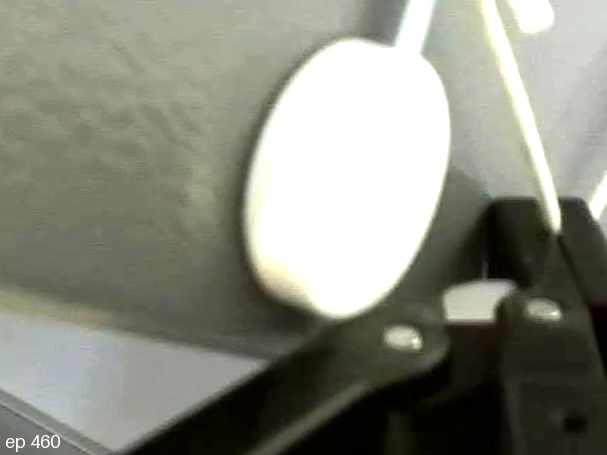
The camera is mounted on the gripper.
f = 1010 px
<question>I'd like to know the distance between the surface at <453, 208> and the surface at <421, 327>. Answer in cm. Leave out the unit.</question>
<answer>4</answer>
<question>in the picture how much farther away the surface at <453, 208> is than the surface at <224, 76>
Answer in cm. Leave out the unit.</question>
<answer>5</answer>
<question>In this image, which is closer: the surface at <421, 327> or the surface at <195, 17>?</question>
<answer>surface at <195, 17></answer>
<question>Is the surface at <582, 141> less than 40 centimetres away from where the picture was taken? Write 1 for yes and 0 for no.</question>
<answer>1</answer>
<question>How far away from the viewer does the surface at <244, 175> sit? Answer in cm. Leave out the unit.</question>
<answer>11</answer>
